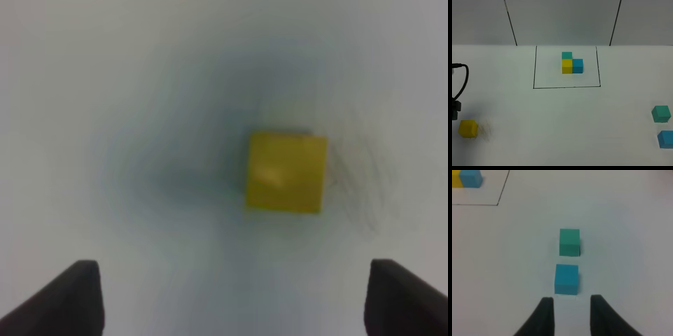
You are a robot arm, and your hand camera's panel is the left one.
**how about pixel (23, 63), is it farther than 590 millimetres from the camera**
no

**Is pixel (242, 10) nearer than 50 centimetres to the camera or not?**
yes

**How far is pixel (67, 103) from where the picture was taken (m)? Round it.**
0.29 metres

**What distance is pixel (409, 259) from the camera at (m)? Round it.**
0.28 metres

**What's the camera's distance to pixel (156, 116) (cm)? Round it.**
29 centimetres

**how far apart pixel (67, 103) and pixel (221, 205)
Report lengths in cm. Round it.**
12 centimetres

